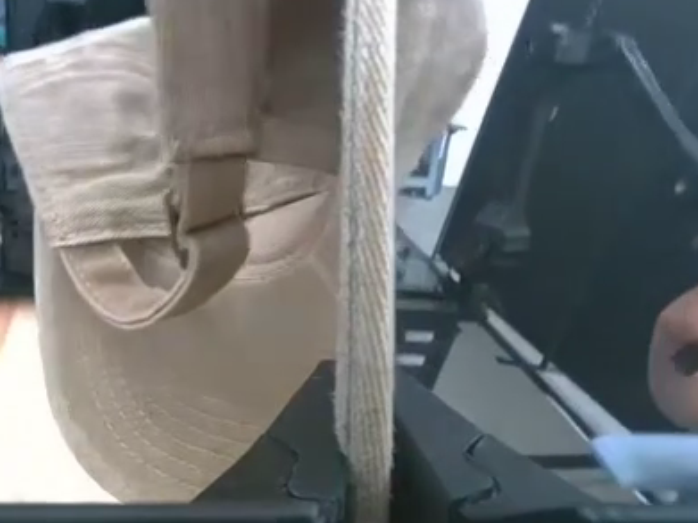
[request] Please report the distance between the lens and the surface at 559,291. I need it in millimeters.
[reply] About 2493 millimeters from the camera.
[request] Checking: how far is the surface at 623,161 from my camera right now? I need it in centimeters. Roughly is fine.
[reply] Around 222 centimeters.
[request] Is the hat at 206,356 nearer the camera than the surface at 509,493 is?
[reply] nope
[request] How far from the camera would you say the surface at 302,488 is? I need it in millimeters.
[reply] It's 60 millimeters away.
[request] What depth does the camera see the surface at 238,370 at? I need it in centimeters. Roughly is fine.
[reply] 16 centimeters, roughly.
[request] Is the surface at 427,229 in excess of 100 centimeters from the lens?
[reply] yep
